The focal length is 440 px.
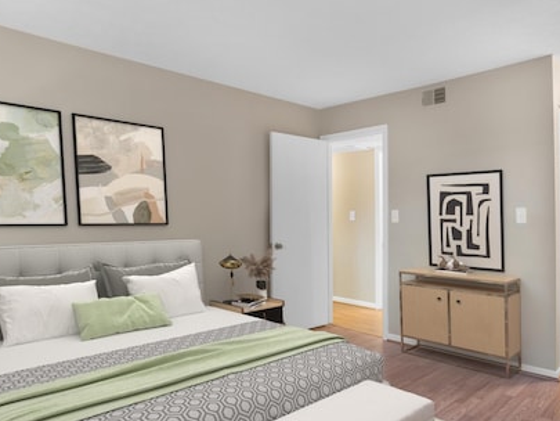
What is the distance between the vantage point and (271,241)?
460 centimetres

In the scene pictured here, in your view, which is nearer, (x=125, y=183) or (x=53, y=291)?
(x=53, y=291)

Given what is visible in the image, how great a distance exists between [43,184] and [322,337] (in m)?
2.23

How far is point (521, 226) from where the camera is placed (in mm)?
3555

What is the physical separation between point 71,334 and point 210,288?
1.48 meters

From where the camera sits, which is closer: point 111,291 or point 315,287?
point 111,291

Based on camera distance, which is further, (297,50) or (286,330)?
(297,50)

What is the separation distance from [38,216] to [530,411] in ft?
11.9

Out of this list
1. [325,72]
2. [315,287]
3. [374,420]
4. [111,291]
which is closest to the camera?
[374,420]

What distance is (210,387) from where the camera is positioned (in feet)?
6.47

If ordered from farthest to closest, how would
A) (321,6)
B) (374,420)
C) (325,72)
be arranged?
1. (325,72)
2. (321,6)
3. (374,420)

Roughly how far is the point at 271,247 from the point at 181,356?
7.70 ft

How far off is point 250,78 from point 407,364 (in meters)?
2.93

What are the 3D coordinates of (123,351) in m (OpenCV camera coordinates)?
(-0.84, 0.76, 2.48)

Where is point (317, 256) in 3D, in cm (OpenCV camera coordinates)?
(43, 52, 495)

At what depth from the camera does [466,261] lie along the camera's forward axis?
3.91 metres

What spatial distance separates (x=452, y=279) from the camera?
3.89m

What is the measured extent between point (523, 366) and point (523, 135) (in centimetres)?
191

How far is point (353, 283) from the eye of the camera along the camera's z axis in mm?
6199

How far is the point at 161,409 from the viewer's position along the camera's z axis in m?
1.77

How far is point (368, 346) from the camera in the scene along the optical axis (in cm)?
428

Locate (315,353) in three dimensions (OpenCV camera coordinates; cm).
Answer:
(20, 77, 239)

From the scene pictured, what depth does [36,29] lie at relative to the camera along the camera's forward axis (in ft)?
10.3
